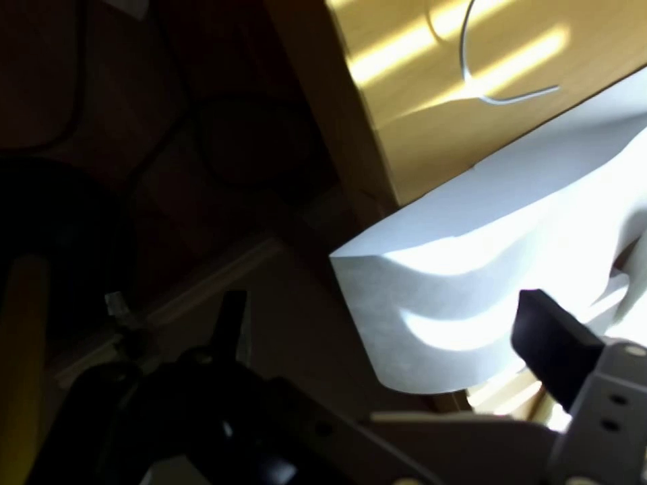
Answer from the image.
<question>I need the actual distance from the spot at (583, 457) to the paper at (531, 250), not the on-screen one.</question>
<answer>0.146 m.</answer>
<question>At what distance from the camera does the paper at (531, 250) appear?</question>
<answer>0.212 m.</answer>
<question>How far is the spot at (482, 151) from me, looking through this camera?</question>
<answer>0.220 m.</answer>
